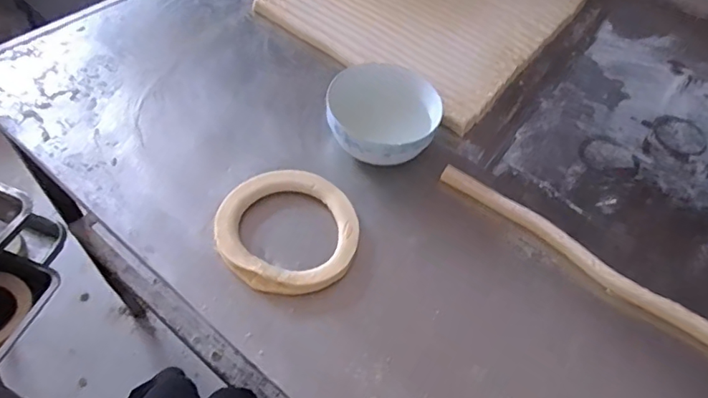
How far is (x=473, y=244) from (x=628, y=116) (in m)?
0.379

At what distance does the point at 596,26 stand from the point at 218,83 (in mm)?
690

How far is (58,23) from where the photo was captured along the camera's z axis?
2.649 feet

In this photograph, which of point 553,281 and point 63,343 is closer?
point 553,281

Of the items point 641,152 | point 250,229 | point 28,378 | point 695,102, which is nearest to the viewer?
point 250,229

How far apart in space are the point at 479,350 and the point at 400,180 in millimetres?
239

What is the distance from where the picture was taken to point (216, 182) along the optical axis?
2.097 feet

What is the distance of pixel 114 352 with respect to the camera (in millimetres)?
1314

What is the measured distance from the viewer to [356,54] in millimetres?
795

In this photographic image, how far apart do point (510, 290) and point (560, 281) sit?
0.200 feet

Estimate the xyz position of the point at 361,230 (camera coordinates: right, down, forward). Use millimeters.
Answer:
(9, 37, 602)

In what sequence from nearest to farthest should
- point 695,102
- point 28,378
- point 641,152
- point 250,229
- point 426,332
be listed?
point 426,332
point 250,229
point 641,152
point 695,102
point 28,378

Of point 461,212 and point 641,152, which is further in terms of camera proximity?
point 641,152

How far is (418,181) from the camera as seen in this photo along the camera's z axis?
0.660m

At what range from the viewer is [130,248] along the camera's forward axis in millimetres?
565

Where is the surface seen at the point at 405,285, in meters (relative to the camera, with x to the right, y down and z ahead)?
(0.058, 0.097, 0.560)

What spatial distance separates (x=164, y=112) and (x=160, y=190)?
0.141m

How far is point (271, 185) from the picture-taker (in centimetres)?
60.8

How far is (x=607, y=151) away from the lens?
719mm

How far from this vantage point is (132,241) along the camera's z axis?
56.8 cm

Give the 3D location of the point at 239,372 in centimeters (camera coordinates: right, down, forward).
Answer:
(-18.7, 28.6, 83.3)

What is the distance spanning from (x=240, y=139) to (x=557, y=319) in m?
0.453
